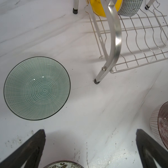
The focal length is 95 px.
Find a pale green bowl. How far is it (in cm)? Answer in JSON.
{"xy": [37, 88], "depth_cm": 21.5}
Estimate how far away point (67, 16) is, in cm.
30.1
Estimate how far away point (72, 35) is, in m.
0.29
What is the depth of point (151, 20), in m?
0.39
